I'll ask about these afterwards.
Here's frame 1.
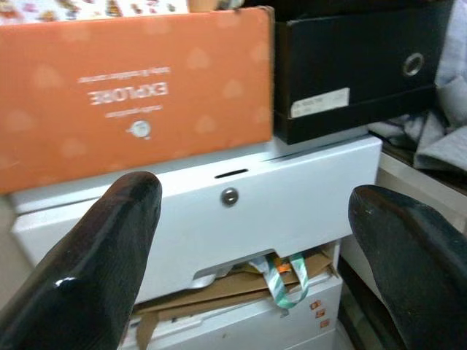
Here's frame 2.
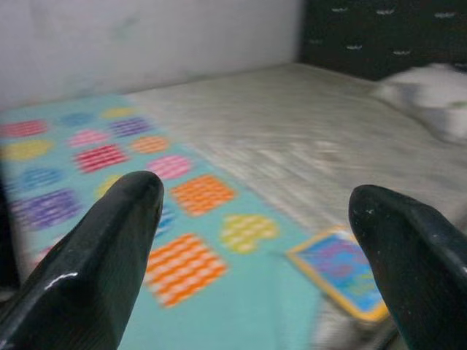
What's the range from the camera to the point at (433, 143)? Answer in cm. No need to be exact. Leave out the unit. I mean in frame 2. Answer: 101
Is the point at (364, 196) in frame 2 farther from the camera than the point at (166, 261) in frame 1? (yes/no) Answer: No.
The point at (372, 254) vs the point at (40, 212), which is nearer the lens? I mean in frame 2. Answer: point at (372, 254)
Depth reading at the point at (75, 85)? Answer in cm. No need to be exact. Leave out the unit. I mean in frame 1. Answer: 24
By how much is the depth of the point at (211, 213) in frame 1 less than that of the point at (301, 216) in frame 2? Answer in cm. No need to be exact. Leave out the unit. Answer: 36
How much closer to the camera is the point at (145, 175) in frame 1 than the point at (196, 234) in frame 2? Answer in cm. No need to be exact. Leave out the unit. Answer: 55
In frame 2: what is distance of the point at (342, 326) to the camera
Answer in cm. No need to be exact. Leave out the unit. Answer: 47
